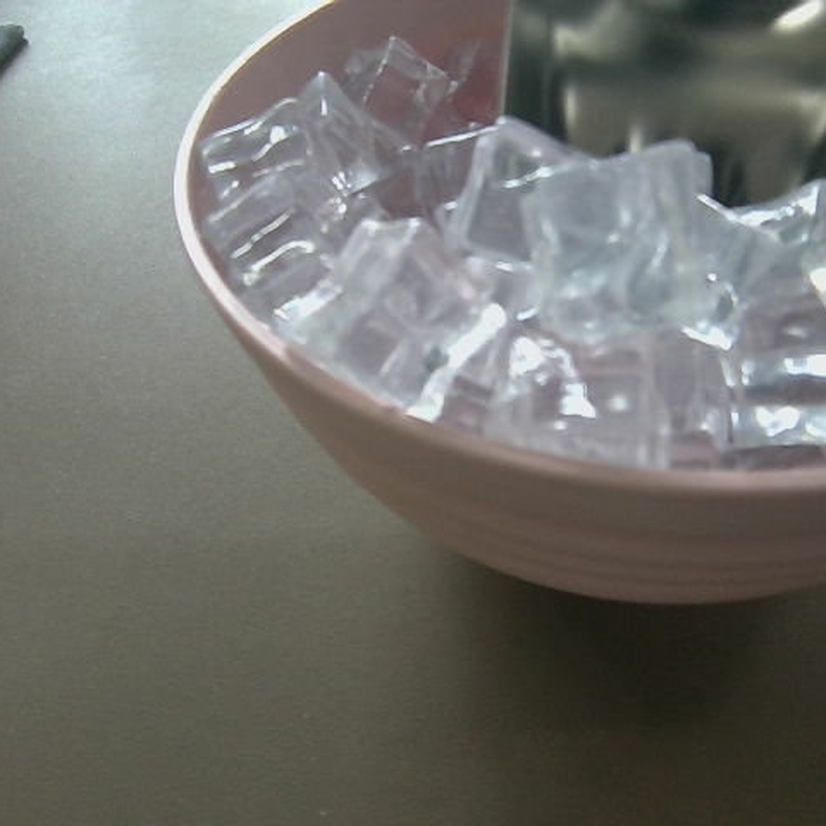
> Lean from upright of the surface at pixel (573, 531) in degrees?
5°
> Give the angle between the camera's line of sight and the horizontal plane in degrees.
54°
